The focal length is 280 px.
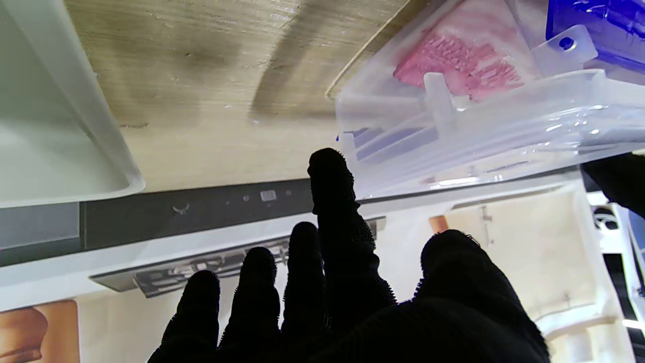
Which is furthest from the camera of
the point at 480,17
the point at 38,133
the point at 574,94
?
the point at 38,133

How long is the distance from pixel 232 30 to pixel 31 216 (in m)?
0.410

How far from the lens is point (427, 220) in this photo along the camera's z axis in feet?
2.029

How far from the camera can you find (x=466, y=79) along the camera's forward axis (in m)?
0.152

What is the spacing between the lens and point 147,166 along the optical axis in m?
0.286

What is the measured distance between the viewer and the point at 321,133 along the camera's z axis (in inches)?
10.86

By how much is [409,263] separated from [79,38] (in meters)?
0.589

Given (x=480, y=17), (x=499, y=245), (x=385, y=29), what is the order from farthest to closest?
(x=499, y=245) → (x=385, y=29) → (x=480, y=17)

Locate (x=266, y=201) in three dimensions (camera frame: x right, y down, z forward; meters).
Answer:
(-0.078, 0.031, 0.472)

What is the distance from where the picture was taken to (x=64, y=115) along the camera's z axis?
0.519 feet

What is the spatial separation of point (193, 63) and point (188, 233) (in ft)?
1.064

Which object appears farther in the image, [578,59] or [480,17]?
[480,17]

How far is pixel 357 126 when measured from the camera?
0.173m

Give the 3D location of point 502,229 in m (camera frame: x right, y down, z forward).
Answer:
(0.477, 0.115, 0.689)

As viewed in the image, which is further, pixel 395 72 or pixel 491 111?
pixel 395 72

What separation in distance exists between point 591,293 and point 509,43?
37.90 inches

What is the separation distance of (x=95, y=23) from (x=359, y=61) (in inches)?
4.98

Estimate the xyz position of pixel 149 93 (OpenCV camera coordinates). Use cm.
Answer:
(-9.4, -5.2, 15.9)

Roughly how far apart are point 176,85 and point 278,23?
7.3cm

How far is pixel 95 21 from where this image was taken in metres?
0.107

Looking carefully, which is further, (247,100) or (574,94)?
(247,100)

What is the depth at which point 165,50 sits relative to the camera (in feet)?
0.422

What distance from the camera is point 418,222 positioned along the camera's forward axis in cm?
60.5
